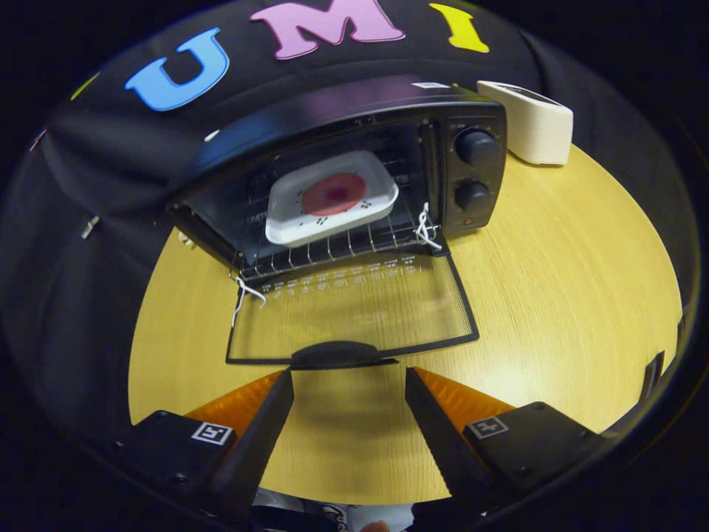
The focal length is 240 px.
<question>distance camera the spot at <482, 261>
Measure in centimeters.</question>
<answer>approximately 22.2 cm</answer>
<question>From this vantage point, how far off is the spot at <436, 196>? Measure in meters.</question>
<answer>approximately 0.183 m</answer>
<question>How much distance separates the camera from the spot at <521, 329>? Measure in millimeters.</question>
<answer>approximately 168 mm</answer>
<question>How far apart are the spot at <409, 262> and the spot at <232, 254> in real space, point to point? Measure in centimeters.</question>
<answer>approximately 19.2 cm</answer>
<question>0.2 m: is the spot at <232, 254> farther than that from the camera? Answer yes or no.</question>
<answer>yes</answer>
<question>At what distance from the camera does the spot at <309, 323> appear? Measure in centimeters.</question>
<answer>approximately 23.9 cm</answer>
